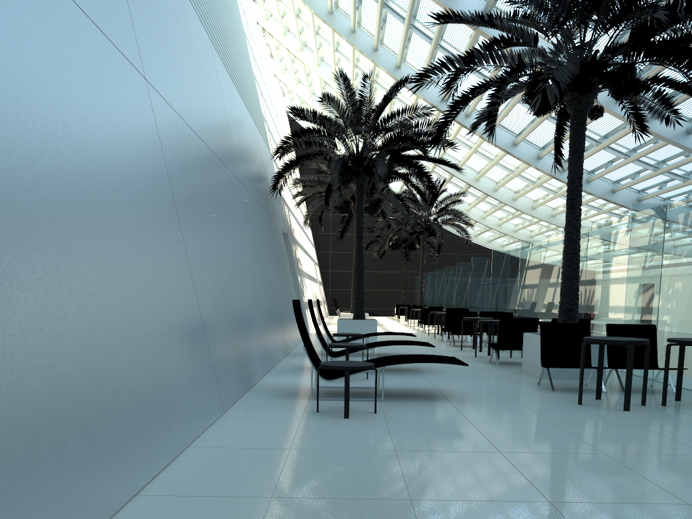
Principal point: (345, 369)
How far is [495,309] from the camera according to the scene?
1740 centimetres

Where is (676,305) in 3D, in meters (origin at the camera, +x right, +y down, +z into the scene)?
(4.73, -0.91, 8.44)

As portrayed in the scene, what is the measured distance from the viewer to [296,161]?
14.4 metres

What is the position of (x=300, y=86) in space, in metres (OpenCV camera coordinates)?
(-2.46, -15.19, 31.71)

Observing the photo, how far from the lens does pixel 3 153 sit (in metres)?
2.79

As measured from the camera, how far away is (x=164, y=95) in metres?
6.19

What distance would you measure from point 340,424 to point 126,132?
3052mm

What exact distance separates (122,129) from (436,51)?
1631cm

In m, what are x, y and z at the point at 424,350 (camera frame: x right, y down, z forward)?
(1.82, -0.44, 13.74)

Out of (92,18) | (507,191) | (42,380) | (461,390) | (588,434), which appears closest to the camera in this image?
(42,380)

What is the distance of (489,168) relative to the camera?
23983 mm

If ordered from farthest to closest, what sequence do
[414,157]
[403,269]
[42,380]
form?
[403,269] > [414,157] > [42,380]

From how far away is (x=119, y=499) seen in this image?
10.7 ft

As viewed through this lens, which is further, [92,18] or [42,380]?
[92,18]

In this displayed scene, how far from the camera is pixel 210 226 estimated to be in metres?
7.16

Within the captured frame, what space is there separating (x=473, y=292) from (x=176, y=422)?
16954 mm

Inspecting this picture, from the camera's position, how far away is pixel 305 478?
3855 millimetres

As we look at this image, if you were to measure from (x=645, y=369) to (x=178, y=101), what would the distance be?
6204 millimetres

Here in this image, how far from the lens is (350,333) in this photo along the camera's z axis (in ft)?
36.8

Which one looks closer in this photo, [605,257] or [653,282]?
[653,282]

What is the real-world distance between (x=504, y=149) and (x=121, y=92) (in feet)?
59.1

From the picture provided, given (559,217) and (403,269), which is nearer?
(559,217)

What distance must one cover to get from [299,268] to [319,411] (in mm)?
14982
